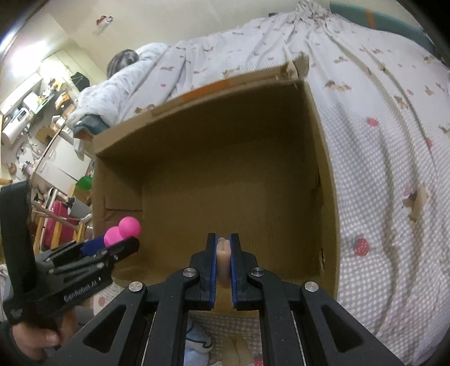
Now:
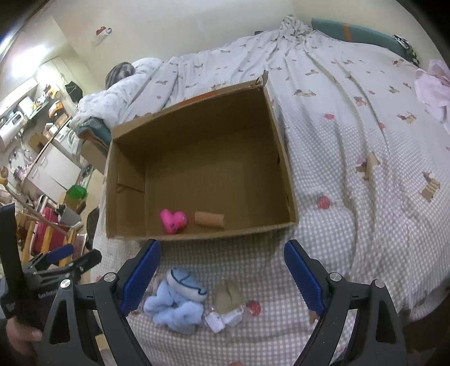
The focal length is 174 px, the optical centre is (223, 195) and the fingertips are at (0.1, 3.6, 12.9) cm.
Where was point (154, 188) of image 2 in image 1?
[153, 208]
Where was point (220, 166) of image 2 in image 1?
[236, 187]
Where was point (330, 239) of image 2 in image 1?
[361, 302]
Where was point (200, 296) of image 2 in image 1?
[204, 349]
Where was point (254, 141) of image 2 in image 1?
[281, 154]
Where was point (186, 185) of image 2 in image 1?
[190, 211]
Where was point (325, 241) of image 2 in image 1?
[356, 305]
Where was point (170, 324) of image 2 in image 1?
out of view
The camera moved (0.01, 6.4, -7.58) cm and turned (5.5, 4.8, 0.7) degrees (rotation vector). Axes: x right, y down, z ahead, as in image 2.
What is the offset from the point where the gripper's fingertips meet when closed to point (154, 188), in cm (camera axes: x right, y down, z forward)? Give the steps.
Match in image 1: (153, 208)
Lens distortion: small
With the camera's turn undone = (153, 208) rotated by (-5.5, -4.8, -0.7) degrees = (135, 227)
Parallax in y = 227 - 188 = 39 px
Pixels from centre = 227 - 195 = 32 px
Depth = (focal length * move down - pixels from centre * move ahead) / parallax = (174 * 6.4 - 32 * (-7.58)) / 39 = (1113.6 - (-242.56)) / 39 = 1356.16 / 39 = 34.8 cm
Right of the camera ~ -14.7 cm
Down from the camera ~ -1.4 cm
From the fingertips = (right, down, depth) - fingertips = (-14.7, -1.4, 34.8) - (0.1, 3.6, 12.9) = (-14.8, -5.0, 21.9) cm
Between the fingers? no
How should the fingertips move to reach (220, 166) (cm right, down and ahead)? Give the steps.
Match in image 1: (236, 187)
Lens distortion: small
With the camera's turn undone = (236, 187) rotated by (-5.5, -4.8, -0.7) degrees = (221, 204)
Parallax in y = 204 - 166 = 38 px
Pixels from centre = 204 - 195 = 9 px
Depth = (focal length * move down - pixels from centre * move ahead) / parallax = (174 * 6.4 - 9 * (-7.58)) / 38 = (1113.6 - (-68.22)) / 38 = 1181.82 / 38 = 31.1 cm
Right of the camera = (x - centre x) * depth / focal length = (220 - 223) * 31.1 / 174 = -0.5 cm
Down from the camera = (y - centre y) * depth / focal length = (166 - 195) * 31.1 / 174 = -5.2 cm
From the fingertips = (right, down, depth) - fingertips = (-0.5, -5.2, 31.1) - (0.1, 3.6, 12.9) = (-0.6, -8.8, 18.2) cm
Between the fingers? no
